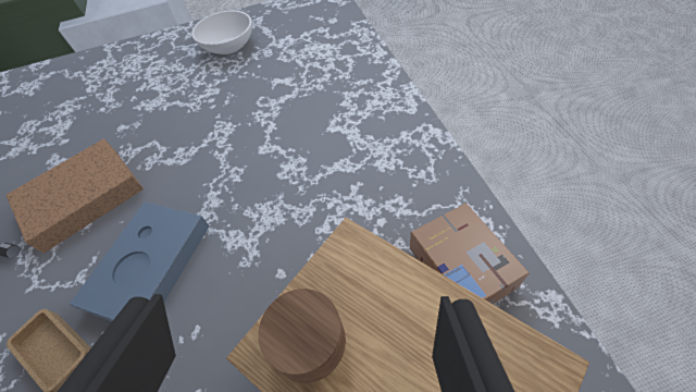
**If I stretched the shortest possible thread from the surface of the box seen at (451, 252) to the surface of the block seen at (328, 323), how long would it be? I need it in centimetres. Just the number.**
0.5

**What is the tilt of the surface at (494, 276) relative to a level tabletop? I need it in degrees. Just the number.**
0

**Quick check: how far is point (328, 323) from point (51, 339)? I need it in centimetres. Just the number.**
28.6

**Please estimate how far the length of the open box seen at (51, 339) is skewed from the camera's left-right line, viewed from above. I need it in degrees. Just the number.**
34

